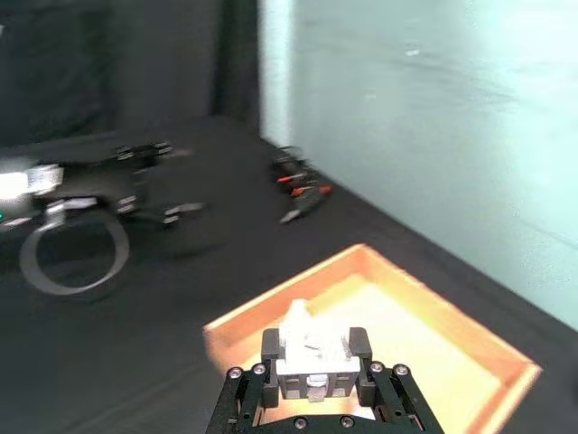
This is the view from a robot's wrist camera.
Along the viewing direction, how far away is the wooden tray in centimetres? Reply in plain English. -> Looks like 32.3 cm.
